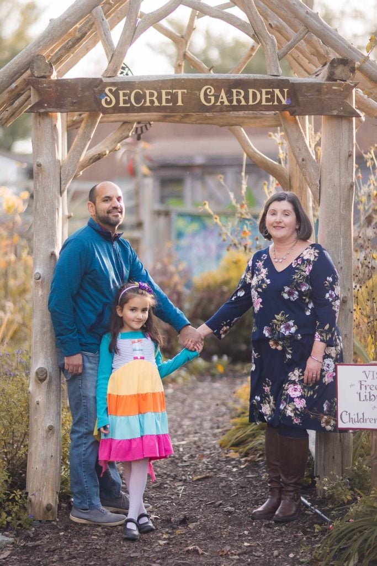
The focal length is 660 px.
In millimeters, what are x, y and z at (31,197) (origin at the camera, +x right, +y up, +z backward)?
(-4457, 2432, -18750)

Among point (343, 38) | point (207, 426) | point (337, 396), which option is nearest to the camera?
point (337, 396)

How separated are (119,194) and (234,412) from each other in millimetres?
3672

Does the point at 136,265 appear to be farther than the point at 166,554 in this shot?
Yes

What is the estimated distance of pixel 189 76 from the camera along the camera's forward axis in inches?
169

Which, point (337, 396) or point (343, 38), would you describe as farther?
point (343, 38)

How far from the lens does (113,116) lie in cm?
487

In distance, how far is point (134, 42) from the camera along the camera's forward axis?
14.4 feet

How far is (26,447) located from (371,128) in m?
17.2

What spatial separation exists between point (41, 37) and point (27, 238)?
21.2ft

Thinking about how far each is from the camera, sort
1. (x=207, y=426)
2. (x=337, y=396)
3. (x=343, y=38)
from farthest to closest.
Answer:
(x=207, y=426), (x=343, y=38), (x=337, y=396)

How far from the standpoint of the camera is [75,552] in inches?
151

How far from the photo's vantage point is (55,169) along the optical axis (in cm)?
439

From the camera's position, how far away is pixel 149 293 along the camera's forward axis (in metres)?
4.22

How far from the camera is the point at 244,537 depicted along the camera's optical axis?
401cm

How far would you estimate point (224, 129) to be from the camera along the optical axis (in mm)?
21750

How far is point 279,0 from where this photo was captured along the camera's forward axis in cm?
440

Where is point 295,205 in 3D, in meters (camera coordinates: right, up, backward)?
(0.67, 0.49, -4.18)

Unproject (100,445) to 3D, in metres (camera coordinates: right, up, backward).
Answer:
(-0.54, -0.99, -4.05)

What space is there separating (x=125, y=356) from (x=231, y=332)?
5720 millimetres

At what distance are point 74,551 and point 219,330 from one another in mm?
1664

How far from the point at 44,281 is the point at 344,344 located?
2060 millimetres
